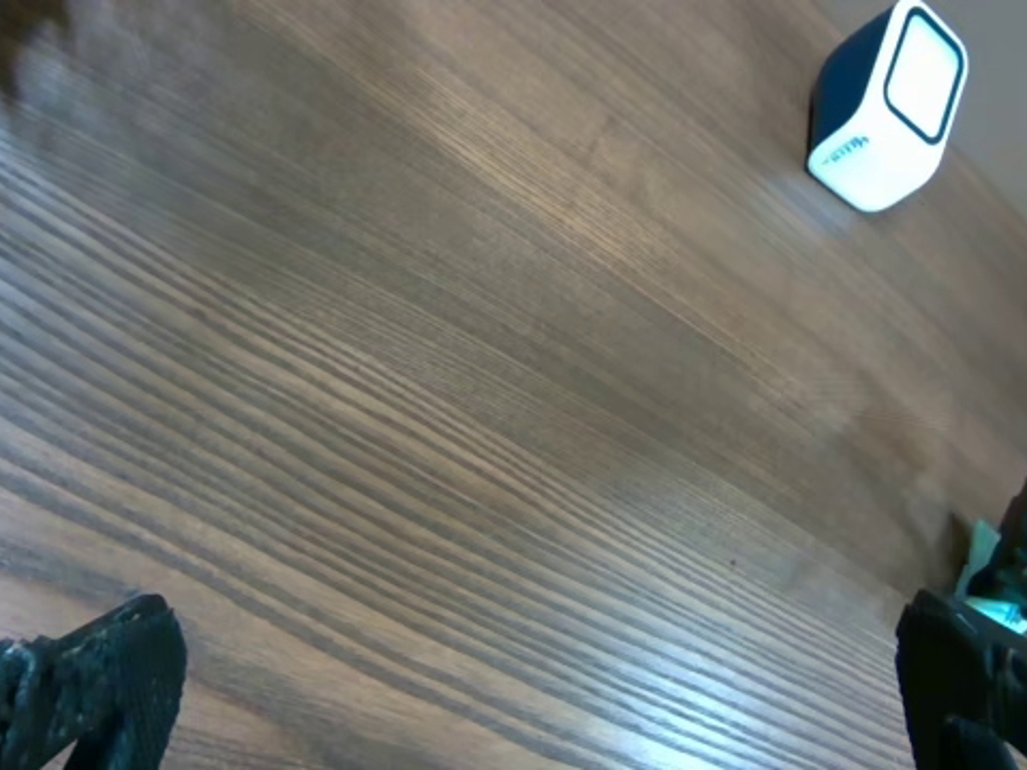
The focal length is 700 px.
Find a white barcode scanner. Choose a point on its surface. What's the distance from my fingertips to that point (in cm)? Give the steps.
Where the fingertips would meet: at (536, 632), depth: about 9.5 cm
White barcode scanner: at (891, 82), depth: about 48.4 cm
Ahead = object depth - fingertip depth = 48.4 - 9.5 = 38.9 cm
Right of the fingertips: about 24.6 cm
Down from the fingertips: about -24.8 cm
Distance = sqrt(ahead^2 + right^2 + down^2) = sqrt(38.9^2 + 24.6^2 + (-24.8)^2) = 52.3 cm
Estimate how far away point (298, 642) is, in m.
0.259
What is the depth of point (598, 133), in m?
0.414
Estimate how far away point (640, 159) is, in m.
0.429
